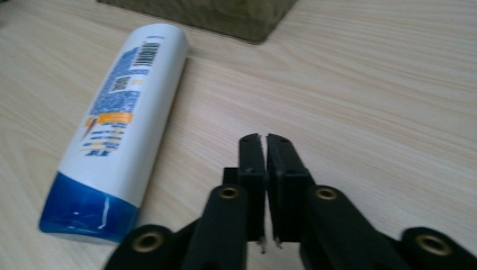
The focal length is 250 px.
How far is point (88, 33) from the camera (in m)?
0.279
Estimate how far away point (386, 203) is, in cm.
13.2
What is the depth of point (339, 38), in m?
0.208
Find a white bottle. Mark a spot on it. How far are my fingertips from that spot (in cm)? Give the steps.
Where the fingertips would meet: pixel (257, 153), depth ≈ 11.2 cm
White bottle: pixel (101, 179), depth ≈ 13.2 cm
Ahead = object depth − fingertip depth = 13.2 − 11.2 = 2.0 cm
Right of the fingertips ≈ -8.3 cm
Down from the fingertips ≈ 1.5 cm
Distance = √(ahead² + right² + down²) = √(2.0² + (-8.3)² + 1.5²) = 8.7 cm
